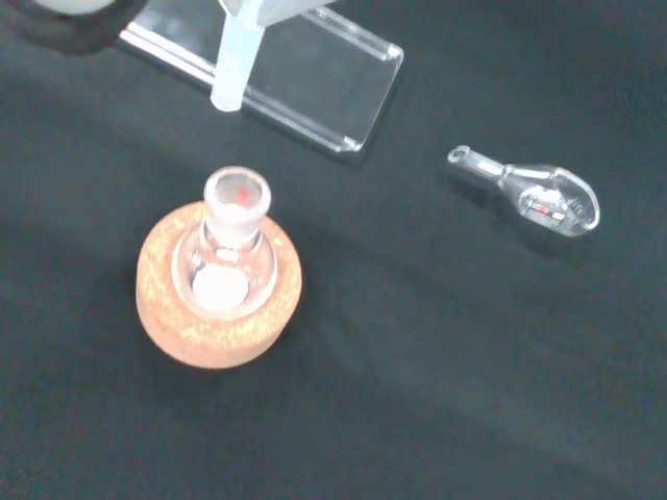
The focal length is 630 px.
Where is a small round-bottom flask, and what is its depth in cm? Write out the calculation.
Location: (219, 268)
Edge pixels: (153, 339), (279, 226)
Span in the image = √((279 - 153)² + (339 - 226)²) = 169 px
Real span ≈ 8.3 cm
Depth = focal length · real span / span in the image = 630 · 8.3 / 169 = 30.9 cm
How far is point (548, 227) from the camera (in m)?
0.425
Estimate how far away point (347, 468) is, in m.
0.317
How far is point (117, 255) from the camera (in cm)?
32.7
